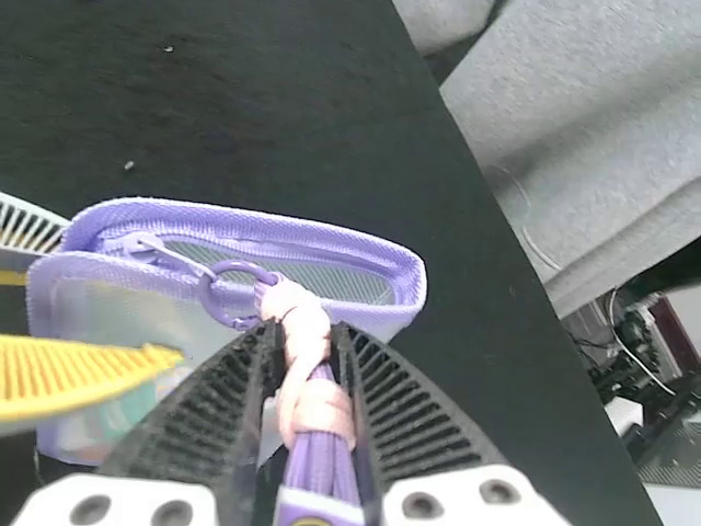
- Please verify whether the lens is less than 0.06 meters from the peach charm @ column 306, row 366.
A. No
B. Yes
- A
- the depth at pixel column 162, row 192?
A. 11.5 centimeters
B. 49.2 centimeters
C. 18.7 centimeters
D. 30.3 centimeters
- D
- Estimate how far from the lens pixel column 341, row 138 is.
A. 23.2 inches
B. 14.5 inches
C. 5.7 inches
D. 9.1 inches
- B
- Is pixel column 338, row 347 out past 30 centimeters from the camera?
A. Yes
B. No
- B
